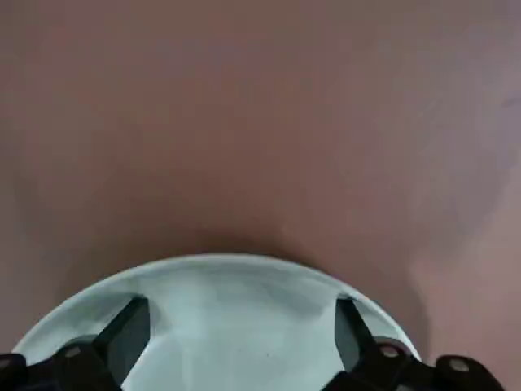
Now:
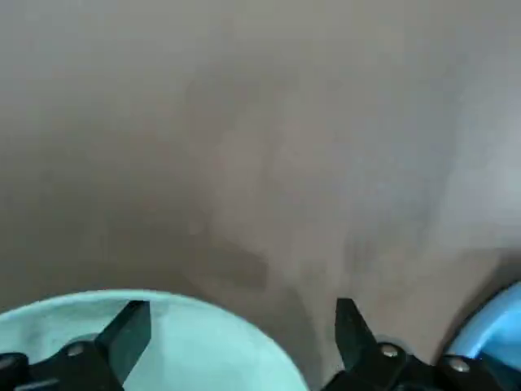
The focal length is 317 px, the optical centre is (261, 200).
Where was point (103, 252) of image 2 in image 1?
out of view
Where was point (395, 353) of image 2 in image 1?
on the gripper
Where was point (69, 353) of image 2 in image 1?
on the gripper
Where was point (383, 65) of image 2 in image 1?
out of view
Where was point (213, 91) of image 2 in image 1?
out of view
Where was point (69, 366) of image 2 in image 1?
on the gripper
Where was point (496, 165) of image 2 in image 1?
out of view
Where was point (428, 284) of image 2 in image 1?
out of view
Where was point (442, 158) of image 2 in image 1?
out of view
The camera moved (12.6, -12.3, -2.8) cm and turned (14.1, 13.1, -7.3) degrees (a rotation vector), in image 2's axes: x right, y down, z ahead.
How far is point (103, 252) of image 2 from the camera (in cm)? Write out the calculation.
Same point in image 1: out of view, so can't triangulate
Depth ≈ 14.2 cm
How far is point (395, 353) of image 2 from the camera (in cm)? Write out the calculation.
Same point in image 1: it moves with the camera, so can't triangulate
Depth ≈ 9.4 cm
